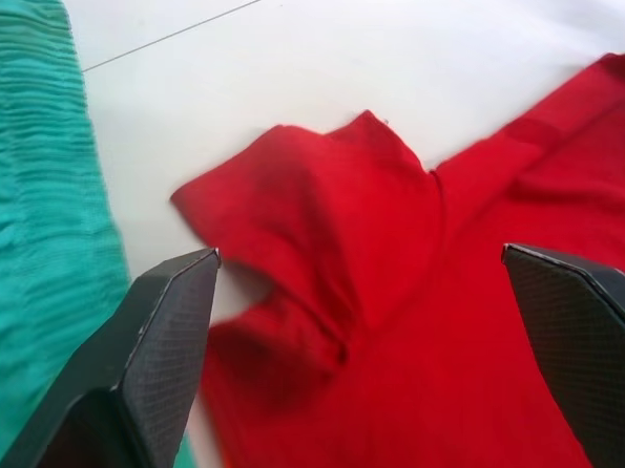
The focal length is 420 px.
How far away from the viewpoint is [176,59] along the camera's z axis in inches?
8.44

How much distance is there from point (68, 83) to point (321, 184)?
10.8cm

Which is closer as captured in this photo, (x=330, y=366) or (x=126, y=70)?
(x=330, y=366)

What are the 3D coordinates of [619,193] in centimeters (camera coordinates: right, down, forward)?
(19.4, -2.6, 25.9)

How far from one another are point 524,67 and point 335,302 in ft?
0.90

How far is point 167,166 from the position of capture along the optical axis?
0.18 metres

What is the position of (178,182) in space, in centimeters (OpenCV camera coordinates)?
(-5.7, -2.2, 17.8)

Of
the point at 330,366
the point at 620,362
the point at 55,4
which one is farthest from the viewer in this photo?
the point at 55,4

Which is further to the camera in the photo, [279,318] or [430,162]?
[430,162]

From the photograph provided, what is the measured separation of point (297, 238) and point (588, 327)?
0.11 metres

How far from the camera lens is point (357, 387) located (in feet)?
0.47

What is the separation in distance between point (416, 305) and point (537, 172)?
5.52 inches

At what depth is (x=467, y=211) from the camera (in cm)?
21.5

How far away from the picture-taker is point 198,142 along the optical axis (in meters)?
0.19

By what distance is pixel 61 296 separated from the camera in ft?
0.41

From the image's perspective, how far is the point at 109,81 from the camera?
194 millimetres

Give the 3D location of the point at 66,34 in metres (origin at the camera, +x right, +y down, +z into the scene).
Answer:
(-0.112, -0.091, 0.186)

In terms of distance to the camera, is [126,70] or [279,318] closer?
[279,318]

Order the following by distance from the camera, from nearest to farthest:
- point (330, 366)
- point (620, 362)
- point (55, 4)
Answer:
point (620, 362) < point (330, 366) < point (55, 4)

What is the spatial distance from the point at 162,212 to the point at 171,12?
0.433 ft

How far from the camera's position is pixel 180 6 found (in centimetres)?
23.4

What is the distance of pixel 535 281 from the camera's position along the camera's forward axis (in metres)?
0.09

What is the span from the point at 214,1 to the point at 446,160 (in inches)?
6.56
